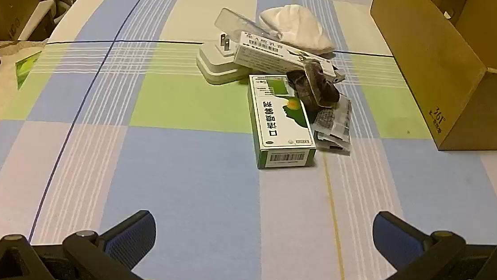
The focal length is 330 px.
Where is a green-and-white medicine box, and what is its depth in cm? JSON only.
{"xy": [284, 141], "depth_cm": 32.5}
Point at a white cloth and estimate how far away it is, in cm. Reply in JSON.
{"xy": [294, 26], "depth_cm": 45.7}
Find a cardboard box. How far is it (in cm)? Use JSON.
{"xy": [487, 86], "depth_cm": 29.8}
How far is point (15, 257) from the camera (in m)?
0.070
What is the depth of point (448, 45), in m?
0.346
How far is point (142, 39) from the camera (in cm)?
47.3
